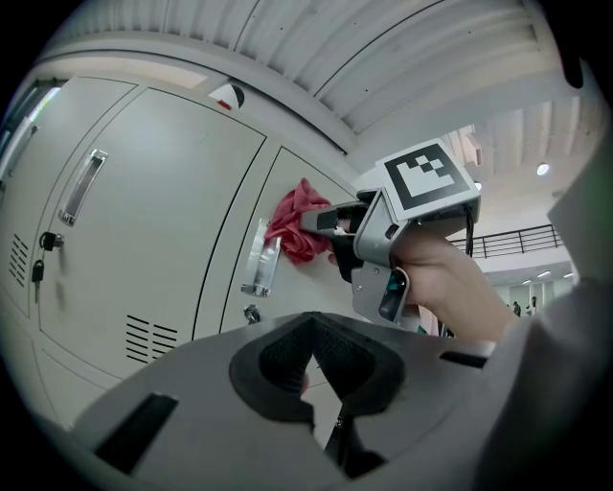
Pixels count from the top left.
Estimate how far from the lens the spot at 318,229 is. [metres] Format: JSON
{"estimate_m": 0.159}

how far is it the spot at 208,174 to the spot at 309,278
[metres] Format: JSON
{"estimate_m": 0.220}

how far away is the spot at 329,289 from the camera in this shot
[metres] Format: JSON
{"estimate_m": 0.260}

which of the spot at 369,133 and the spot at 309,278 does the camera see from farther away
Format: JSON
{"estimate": "spot at 369,133"}

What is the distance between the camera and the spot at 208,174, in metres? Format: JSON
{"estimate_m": 0.162}

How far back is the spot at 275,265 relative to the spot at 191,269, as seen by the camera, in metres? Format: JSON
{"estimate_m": 0.065}

